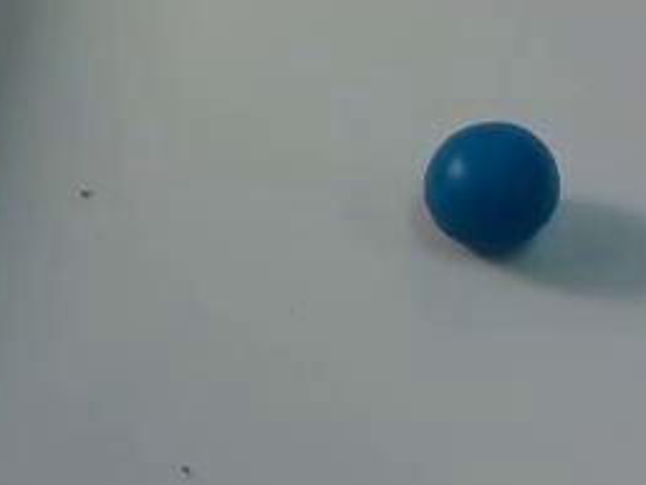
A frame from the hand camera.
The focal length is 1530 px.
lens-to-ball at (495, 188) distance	19.3 inches.
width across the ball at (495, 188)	1.7 inches.
